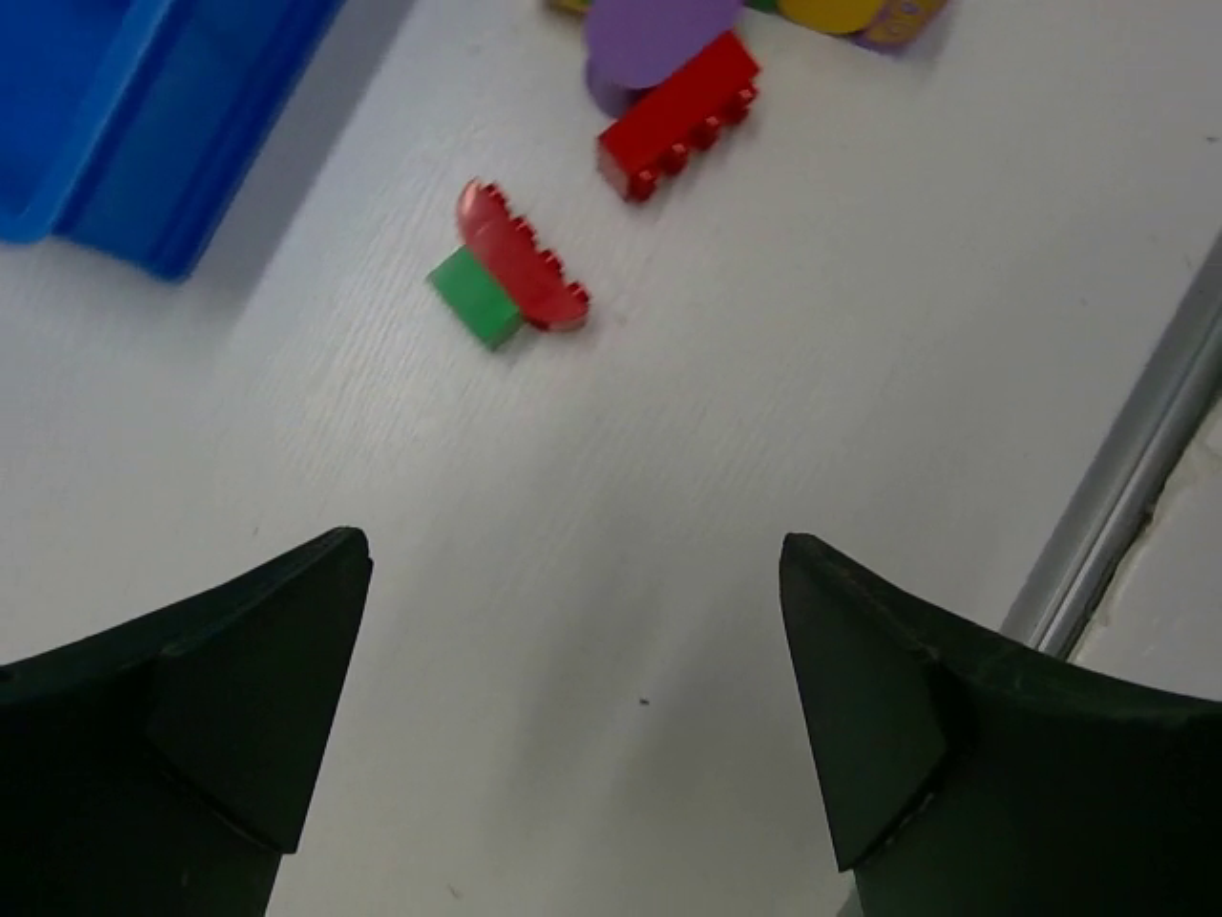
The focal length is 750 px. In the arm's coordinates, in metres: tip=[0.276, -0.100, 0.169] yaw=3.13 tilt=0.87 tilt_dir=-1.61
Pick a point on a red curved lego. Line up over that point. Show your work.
Red curved lego: pixel (499, 237)
Spot straight below the gripper: (578, 499)
Offset right in the picture ~ -0.028 m
Offset up in the picture ~ 0.098 m
Picture right, in the arm's axes = (cos(yaw), sin(yaw)) = (cos(3.13), sin(3.13)) = (-1.000, 0.012)
Picture up, in the arm's axes = (-sin(yaw), cos(yaw)) = (-0.012, -1.000)
Move = offset right * picture right + offset up * picture up = -0.028 * (-1.000, 0.012) + 0.098 * (-0.012, -1.000) = (0.027, -0.098) m
New position = tip + move = (0.276, -0.100) + (0.027, -0.098) = (0.303, -0.198) m
Distance to move = sqrt(0.027**2 + (-0.098)**2) = 0.102 m
Lined up before the move (within 0.02 m)? 0.102 >= 0.02, so no
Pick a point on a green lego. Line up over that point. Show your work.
Green lego: pixel (461, 277)
Spot straight below the gripper: (578, 499)
Offset right in the picture ~ -0.042 m
Offset up in the picture ~ 0.084 m
Picture right, in the arm's axes = (cos(yaw), sin(yaw)) = (cos(3.13), sin(3.13)) = (-1.000, 0.012)
Picture up, in the arm's axes = (-sin(yaw), cos(yaw)) = (-0.012, -1.000)
Move = offset right * picture right + offset up * picture up = -0.042 * (-1.000, 0.012) + 0.084 * (-0.012, -1.000) = (0.041, -0.085) m
New position = tip + move = (0.276, -0.100) + (0.041, -0.085) = (0.317, -0.185) m
Distance to move = sqrt(0.041**2 + (-0.085)**2) = 0.094 m
Lined up before the move (within 0.02 m)? 0.094 >= 0.02, so no
